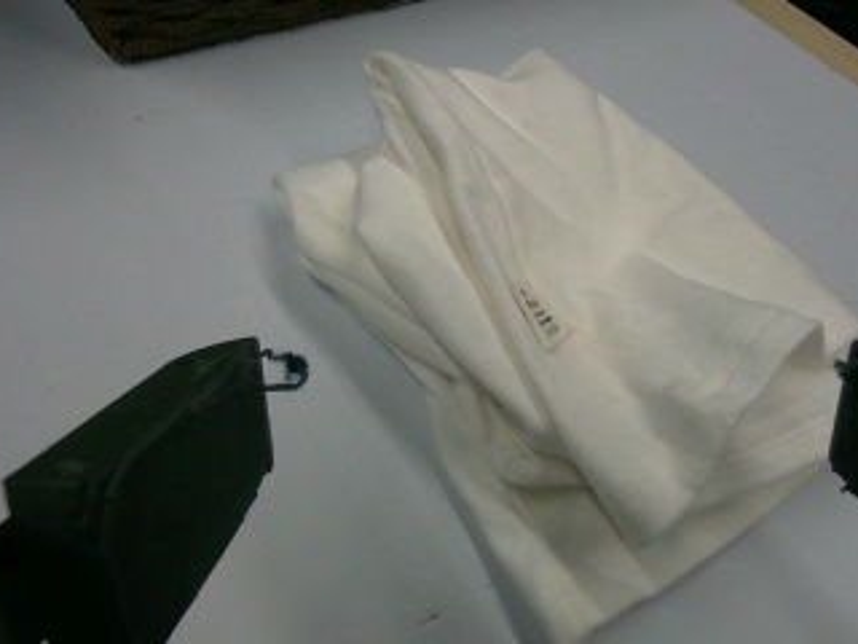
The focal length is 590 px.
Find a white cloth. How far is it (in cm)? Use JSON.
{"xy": [634, 411], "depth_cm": 15.4}
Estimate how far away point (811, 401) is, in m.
0.172
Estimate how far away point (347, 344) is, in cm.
19.8
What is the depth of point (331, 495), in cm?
16.9
